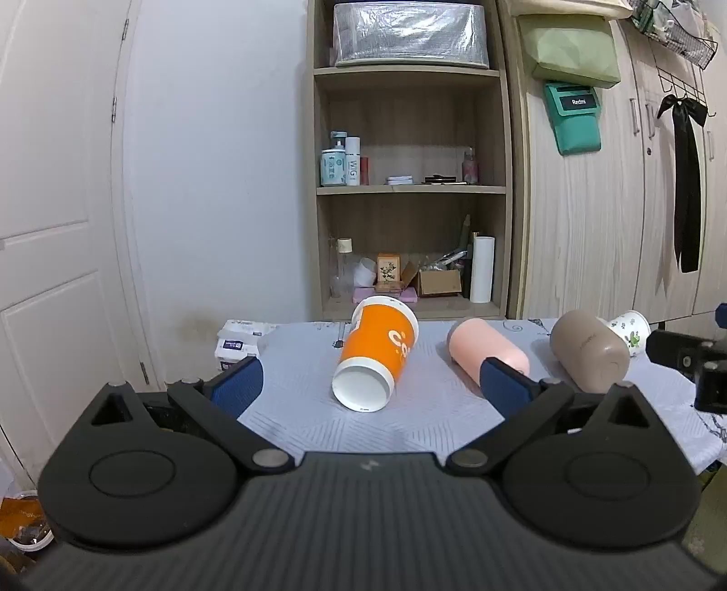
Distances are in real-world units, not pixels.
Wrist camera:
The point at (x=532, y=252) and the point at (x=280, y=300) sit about 85 centimetres from each other.
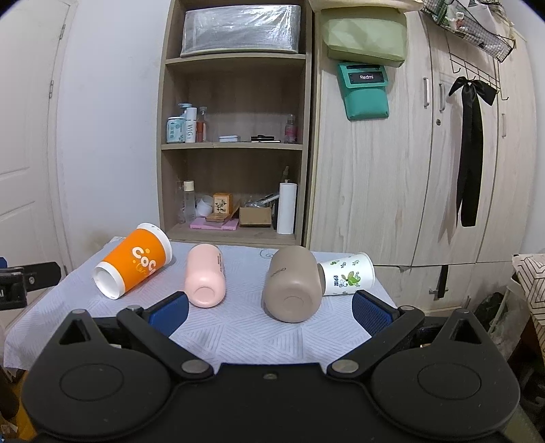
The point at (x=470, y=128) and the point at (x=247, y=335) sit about 79 centimetres from each other.
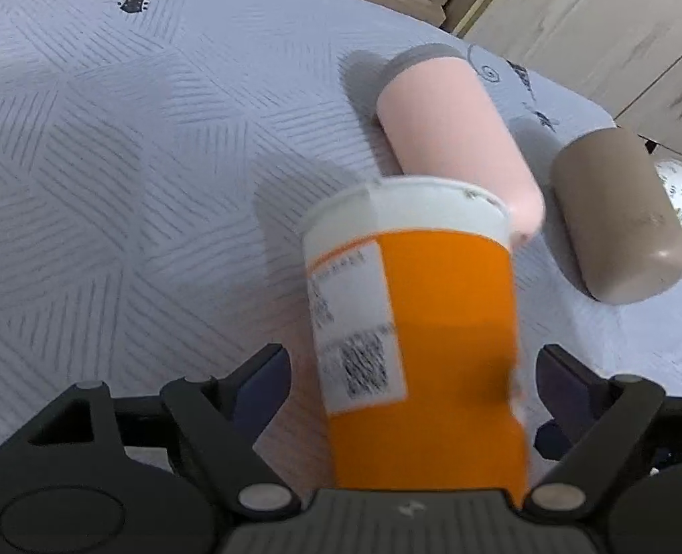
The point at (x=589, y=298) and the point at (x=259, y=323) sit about 22 centimetres from each other.
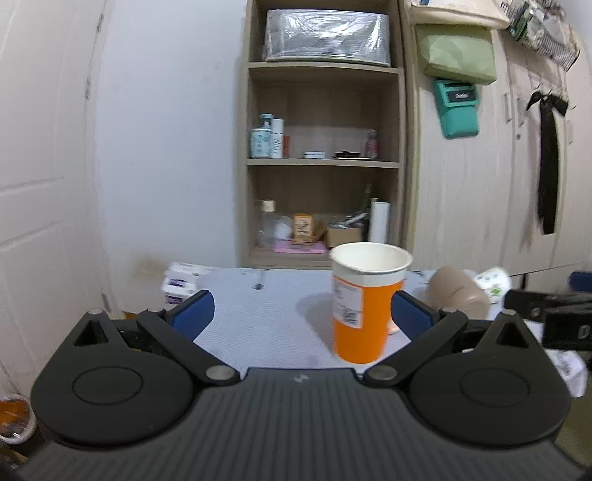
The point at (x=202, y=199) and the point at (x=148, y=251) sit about 40 centimetres from each other.
